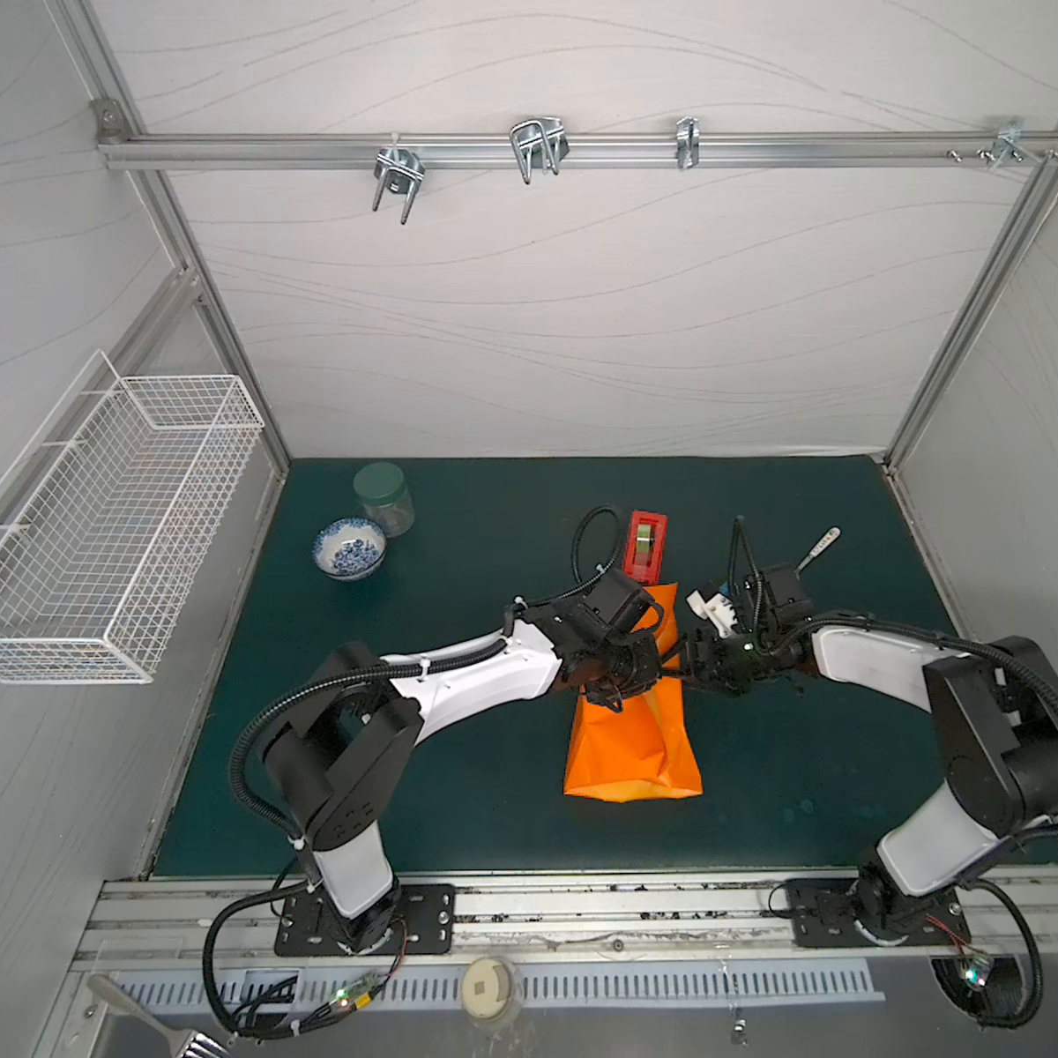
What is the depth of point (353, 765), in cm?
45.9
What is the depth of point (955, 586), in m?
1.116
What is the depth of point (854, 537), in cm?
112.2
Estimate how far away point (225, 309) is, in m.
1.020
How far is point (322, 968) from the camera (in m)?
0.723
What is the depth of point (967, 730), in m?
0.483
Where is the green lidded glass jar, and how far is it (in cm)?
(383, 488), 105.5 cm
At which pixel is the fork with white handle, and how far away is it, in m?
(834, 532), 1.126 m
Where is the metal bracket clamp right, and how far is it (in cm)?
(1009, 139), 78.6 cm
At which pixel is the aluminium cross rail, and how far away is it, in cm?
(123, 147), 79.1 cm
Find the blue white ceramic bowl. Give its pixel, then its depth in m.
(348, 548), 1.094 m
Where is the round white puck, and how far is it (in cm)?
(485, 981), 62.0 cm
